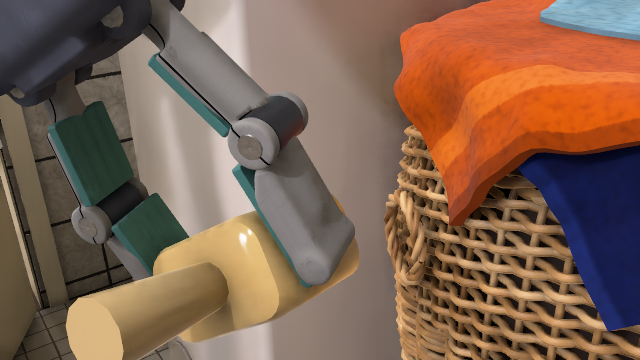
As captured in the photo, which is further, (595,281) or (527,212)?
(527,212)

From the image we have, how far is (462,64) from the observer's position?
1.435ft

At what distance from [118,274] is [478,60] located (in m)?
1.22

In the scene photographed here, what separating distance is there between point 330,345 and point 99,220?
61.9cm

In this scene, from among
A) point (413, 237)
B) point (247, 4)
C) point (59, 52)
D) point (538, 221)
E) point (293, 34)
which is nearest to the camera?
point (59, 52)

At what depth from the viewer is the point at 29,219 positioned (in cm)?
128.1

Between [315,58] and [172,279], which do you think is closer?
[172,279]

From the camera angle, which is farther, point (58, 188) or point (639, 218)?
point (58, 188)

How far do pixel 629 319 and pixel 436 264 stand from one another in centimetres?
16.4

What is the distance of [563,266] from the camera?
0.41 m

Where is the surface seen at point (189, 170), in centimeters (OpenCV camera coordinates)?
(-16.6, -1.2, 77.4)

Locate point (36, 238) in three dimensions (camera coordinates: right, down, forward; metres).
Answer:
(-0.608, 0.125, 1.302)

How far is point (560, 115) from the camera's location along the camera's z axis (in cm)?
36.3

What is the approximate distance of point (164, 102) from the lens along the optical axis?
30.86 inches

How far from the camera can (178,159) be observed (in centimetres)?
79.8

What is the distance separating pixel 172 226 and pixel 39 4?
0.09m

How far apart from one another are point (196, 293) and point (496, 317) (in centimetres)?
33.5

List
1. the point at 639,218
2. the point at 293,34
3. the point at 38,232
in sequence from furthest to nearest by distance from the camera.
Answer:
the point at 38,232
the point at 293,34
the point at 639,218

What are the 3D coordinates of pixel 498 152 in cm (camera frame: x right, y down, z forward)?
(11.3, -1.7, 38.5)

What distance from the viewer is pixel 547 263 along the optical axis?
0.41 m

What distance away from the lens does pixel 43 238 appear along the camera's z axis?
1311mm

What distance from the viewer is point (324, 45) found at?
627 mm

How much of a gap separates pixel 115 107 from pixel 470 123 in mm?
1054
